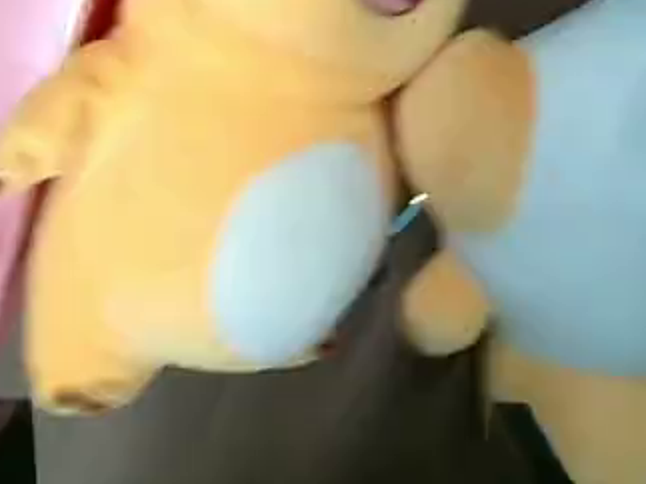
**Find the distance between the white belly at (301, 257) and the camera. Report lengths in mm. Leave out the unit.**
262

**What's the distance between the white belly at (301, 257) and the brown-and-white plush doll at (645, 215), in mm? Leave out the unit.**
112

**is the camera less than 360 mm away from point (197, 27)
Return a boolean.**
true

